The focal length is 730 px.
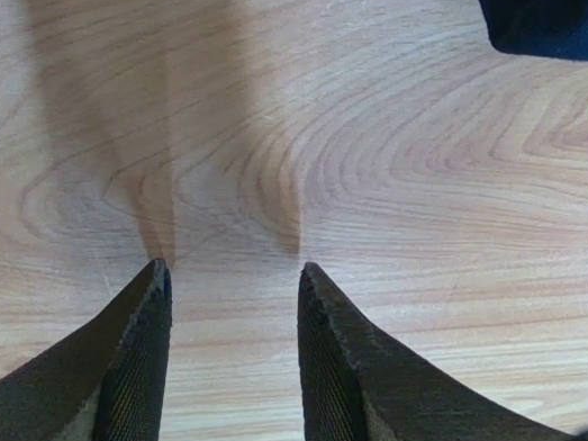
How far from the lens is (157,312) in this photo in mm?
122

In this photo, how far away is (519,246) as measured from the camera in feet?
0.544

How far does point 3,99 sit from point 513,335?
0.132 metres

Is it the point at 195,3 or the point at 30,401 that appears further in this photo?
the point at 195,3

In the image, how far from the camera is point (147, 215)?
0.464ft

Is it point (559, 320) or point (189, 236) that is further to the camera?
point (559, 320)

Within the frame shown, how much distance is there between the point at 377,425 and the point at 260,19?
71mm

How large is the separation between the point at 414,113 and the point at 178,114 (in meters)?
0.044

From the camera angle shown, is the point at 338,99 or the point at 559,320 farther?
the point at 559,320

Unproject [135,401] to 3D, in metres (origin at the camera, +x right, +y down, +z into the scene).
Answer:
(-0.019, 0.022, 0.088)

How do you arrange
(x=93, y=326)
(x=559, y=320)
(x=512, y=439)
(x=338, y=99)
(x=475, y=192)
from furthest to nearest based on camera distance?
(x=559, y=320) → (x=475, y=192) → (x=338, y=99) → (x=93, y=326) → (x=512, y=439)

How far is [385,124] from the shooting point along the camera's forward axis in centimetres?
13.7

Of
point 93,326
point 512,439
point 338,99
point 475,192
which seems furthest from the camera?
point 475,192

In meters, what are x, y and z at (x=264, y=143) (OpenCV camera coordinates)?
(-0.006, -0.014, 0.135)

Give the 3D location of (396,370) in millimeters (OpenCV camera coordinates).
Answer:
(13, 19, 94)

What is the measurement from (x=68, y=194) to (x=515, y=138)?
0.087 m

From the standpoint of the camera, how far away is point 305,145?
13.7cm

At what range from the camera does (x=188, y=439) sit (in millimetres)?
193

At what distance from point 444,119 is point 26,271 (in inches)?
3.46

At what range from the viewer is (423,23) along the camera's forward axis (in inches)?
4.90

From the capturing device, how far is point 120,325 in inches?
4.15

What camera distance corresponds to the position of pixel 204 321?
16.4 centimetres

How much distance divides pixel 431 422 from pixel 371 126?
2.83 inches
